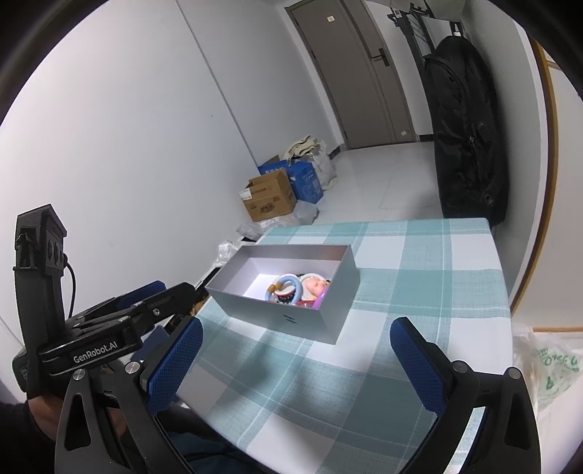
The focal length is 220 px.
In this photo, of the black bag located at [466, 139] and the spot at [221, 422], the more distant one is the black bag located at [466, 139].
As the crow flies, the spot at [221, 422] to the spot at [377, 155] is 88.8 inches.
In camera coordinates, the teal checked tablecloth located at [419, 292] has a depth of 9.2 inches.
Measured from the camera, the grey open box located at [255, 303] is 9.5 inches away.
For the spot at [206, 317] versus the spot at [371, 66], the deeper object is the spot at [371, 66].
